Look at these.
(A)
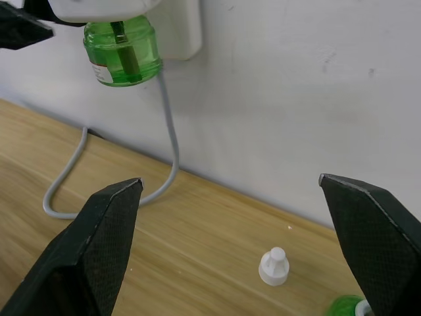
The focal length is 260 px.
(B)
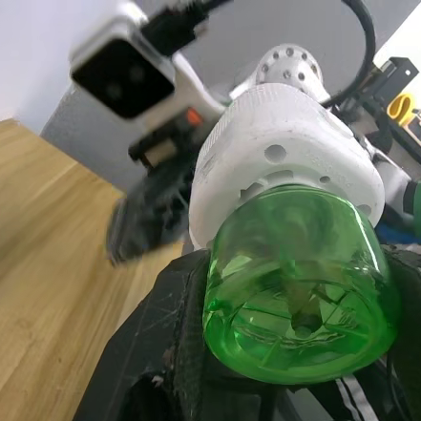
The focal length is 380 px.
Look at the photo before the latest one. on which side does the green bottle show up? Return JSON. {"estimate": "left"}
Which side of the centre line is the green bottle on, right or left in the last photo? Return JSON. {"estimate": "right"}
